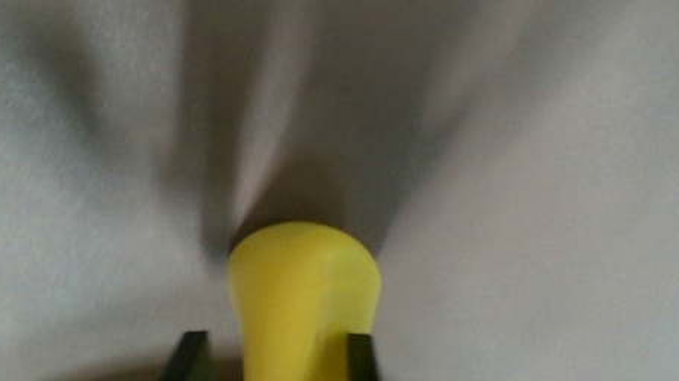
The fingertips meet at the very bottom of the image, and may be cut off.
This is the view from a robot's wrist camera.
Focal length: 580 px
I need to move sideways to line up with the bottle near (294, 378), and the move is 0.4 cm right.
